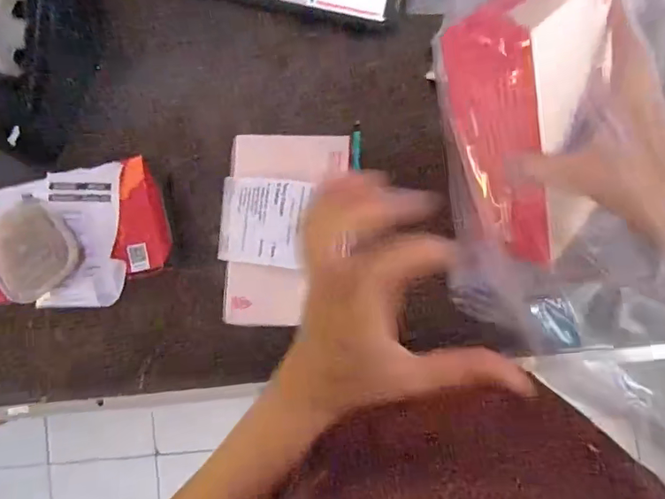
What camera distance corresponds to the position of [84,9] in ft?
1.693

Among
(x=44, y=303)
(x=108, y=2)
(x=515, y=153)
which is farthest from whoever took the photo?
(x=108, y=2)

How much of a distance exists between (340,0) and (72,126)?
0.313 metres

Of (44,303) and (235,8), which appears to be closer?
(44,303)

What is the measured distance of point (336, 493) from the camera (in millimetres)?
280

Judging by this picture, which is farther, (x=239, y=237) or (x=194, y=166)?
(x=194, y=166)

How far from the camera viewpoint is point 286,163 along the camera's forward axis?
477 mm

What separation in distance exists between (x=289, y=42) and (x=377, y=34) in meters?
0.098

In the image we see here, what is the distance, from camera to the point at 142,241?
48.2cm

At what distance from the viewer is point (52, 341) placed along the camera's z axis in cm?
54.8

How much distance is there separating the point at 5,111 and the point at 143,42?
6.43 inches

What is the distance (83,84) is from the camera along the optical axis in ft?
1.746

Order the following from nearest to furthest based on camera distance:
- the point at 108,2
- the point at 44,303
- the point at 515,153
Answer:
the point at 515,153
the point at 44,303
the point at 108,2

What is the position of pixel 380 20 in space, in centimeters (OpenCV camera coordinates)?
(4.9, -23.5, 51.9)

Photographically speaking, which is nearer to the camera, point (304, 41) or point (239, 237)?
point (239, 237)

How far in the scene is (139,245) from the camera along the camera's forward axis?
480mm

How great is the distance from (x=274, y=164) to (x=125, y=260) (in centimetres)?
16.8

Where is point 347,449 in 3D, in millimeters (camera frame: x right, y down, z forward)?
(8, 112, 284)

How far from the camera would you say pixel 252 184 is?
1.530ft

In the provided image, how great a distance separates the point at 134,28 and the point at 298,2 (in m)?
0.183

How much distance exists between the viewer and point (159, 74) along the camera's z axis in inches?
22.20

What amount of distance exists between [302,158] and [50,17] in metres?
0.294

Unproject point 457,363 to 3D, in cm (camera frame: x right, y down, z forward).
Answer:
(6.5, 5.9, 26.7)
